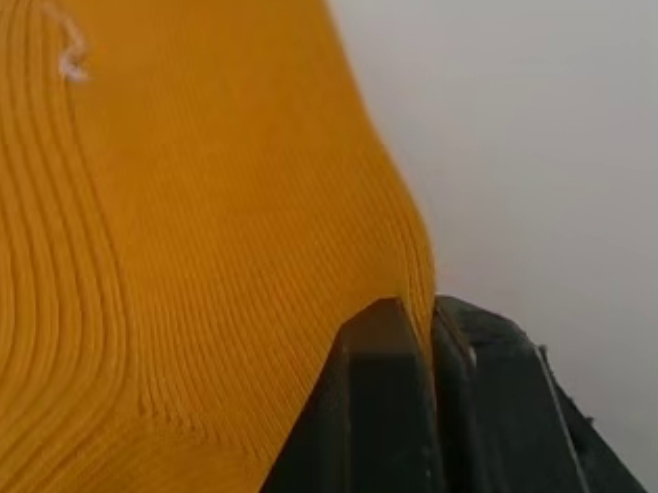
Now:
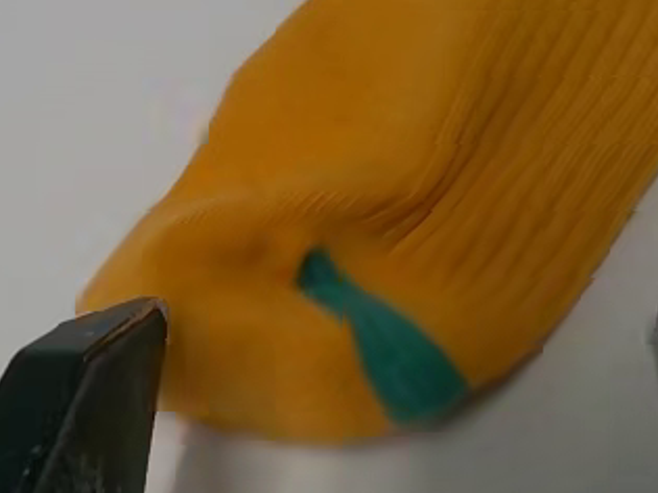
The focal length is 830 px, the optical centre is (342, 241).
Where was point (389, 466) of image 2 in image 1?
out of view
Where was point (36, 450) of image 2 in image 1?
on the gripper
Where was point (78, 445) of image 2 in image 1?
on the gripper
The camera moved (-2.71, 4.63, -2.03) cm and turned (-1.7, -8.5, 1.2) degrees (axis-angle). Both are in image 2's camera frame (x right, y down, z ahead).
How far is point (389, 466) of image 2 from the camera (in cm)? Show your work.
Match in image 1: out of view, so can't triangulate
Estimated depth ≈ 10.9 cm
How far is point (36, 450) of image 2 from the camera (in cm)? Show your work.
Match in image 1: it moves with the camera, so can't triangulate
Estimated depth ≈ 6.5 cm
